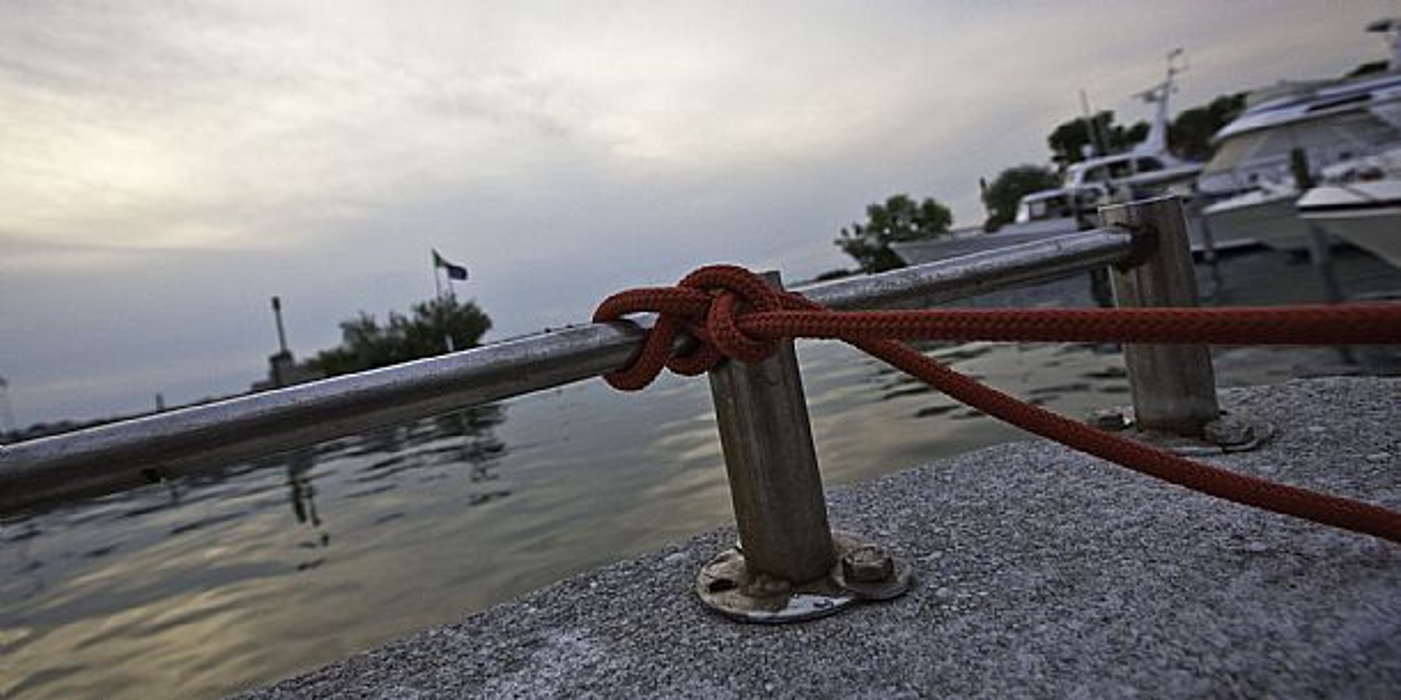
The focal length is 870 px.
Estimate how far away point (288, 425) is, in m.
0.45
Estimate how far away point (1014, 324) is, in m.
0.43
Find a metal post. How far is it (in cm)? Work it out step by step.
Pixel: (784, 508)
Edge pixels: (765, 274), (811, 618)
Apparent size = √((811 − 765)² + (618 − 274)²) = 347 px
True size ≈ 19.5 cm
Depth = focal length × true size / apparent size = 870 × 19.5 / 347 = 48.9 cm
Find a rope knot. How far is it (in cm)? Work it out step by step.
Pixel: (699, 320)
Edge pixels: (605, 375), (786, 294)
Apparent size = √((786 − 605)² + (375 − 294)²) = 198 px
True size ≈ 10.9 cm
Depth = focal length × true size / apparent size = 870 × 10.9 / 198 = 47.9 cm
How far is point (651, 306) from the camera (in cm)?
47.8
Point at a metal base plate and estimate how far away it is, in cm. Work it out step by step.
Pixel: (788, 595)
Edge pixels: (697, 593), (908, 581)
Apparent size = √((908 − 697)² + (593 − 581)²) = 211 px
True size ≈ 11.8 cm
Depth = focal length × true size / apparent size = 870 × 11.8 / 211 = 48.7 cm
